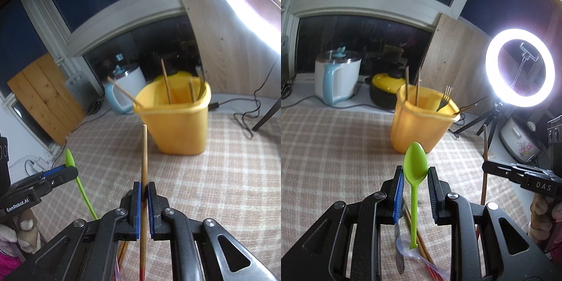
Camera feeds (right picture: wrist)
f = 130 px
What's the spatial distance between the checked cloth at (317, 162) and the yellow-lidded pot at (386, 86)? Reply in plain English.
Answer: Estimated: 11.7 inches.
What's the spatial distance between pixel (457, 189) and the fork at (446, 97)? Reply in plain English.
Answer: Estimated: 9.5 inches.
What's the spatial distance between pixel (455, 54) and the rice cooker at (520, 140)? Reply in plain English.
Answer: Estimated: 19.6 inches.
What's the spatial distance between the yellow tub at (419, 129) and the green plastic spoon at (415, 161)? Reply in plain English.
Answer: Estimated: 6.5 inches.
